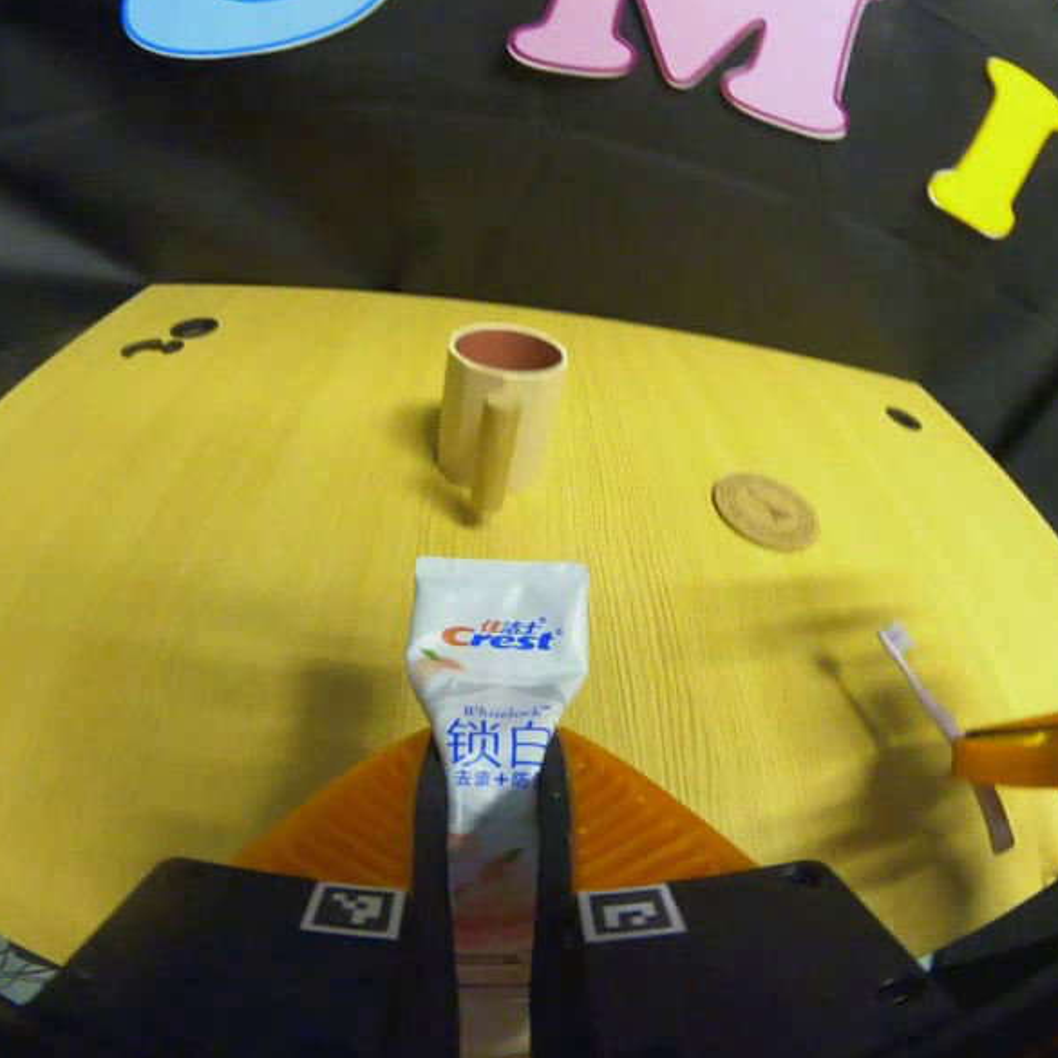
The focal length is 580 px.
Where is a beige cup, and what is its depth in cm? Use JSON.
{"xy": [498, 384], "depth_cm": 33.9}
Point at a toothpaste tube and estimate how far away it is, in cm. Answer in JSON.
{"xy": [498, 637], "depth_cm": 13.9}
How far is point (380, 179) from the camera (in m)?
0.51
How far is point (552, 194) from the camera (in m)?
0.52
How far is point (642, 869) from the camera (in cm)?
7.4
